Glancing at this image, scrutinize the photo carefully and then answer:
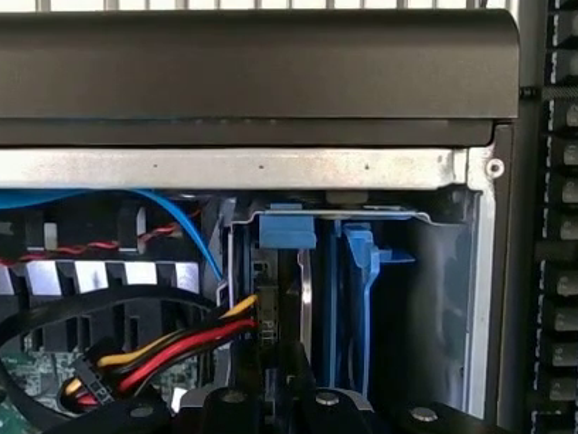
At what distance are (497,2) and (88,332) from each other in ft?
0.91

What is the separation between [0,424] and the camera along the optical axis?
310mm

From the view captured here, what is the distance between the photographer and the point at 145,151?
0.15 metres

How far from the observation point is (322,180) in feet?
0.49

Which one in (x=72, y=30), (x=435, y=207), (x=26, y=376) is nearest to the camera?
(x=72, y=30)

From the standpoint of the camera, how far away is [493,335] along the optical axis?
0.531ft

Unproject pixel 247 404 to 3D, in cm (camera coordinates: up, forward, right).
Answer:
(-3.5, 10.5, -0.8)

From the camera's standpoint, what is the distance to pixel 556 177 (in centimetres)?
30.6

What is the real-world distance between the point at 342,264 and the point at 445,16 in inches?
3.71

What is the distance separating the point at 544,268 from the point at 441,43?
0.673ft

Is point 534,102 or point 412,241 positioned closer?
point 412,241

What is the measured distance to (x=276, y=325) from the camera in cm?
17.3

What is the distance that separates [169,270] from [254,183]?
8.8 cm

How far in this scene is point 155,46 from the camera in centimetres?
14.2

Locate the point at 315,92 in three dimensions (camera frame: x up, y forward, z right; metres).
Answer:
(0.032, 0.146, 0.007)

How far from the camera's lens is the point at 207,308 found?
22.3 centimetres

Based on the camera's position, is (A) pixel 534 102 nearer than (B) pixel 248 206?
No

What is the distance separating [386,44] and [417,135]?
0.03 meters

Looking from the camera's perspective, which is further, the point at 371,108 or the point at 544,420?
the point at 544,420

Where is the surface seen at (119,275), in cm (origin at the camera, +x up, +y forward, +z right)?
(-2.4, 22.2, -6.9)

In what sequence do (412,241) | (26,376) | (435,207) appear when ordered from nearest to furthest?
(435,207)
(412,241)
(26,376)

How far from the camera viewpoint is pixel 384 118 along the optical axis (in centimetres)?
14.9

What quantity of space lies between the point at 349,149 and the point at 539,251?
208 mm
